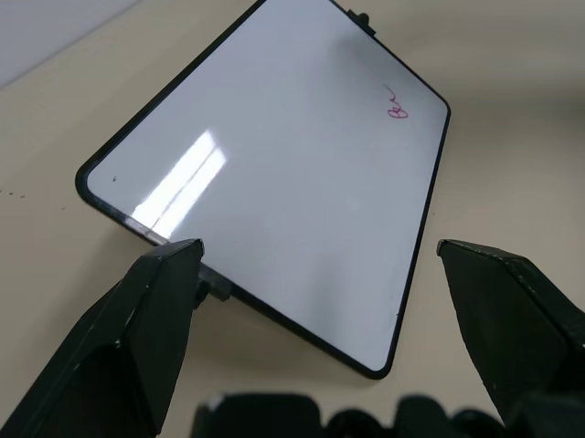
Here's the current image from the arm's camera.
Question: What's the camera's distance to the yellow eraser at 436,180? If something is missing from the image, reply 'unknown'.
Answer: unknown

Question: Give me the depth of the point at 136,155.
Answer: 172 millimetres.

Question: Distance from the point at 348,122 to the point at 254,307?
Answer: 152 millimetres.

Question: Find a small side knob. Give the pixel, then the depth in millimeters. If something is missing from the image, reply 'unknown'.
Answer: 216,287, 165 millimetres

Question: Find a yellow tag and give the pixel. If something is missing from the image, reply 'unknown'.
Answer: unknown

